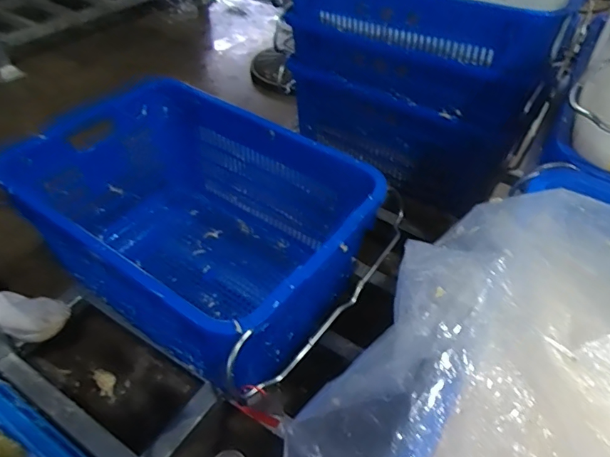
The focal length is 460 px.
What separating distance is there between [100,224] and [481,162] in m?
0.85

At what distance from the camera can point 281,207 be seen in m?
1.09

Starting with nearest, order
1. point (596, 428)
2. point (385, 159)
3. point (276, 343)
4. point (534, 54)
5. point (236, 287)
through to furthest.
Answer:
point (596, 428) → point (276, 343) → point (534, 54) → point (236, 287) → point (385, 159)

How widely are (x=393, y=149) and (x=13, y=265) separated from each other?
1.02 m

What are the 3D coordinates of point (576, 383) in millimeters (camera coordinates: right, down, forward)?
(239, 136, 402)

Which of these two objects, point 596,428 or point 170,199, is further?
point 170,199

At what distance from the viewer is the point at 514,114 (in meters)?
0.90

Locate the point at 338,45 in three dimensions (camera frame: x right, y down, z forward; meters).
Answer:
(0.074, -0.408, 1.027)

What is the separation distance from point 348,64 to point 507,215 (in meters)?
0.66

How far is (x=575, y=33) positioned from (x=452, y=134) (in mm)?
286

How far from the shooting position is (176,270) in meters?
1.02

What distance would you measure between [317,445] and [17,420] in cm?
40.0

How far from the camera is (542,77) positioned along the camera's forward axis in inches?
33.41

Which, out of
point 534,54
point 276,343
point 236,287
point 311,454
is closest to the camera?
point 311,454

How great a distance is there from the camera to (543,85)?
85.1 cm

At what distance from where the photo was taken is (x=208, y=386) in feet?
2.74

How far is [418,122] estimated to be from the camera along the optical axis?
1.03m

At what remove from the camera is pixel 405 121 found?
3.466 ft

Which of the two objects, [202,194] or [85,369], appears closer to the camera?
[85,369]

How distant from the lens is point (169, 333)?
29.65 inches

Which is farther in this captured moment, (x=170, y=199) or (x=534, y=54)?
(x=170, y=199)

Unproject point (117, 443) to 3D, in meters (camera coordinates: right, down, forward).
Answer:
(-0.303, 0.348, 0.757)

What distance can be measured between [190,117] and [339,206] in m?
0.41
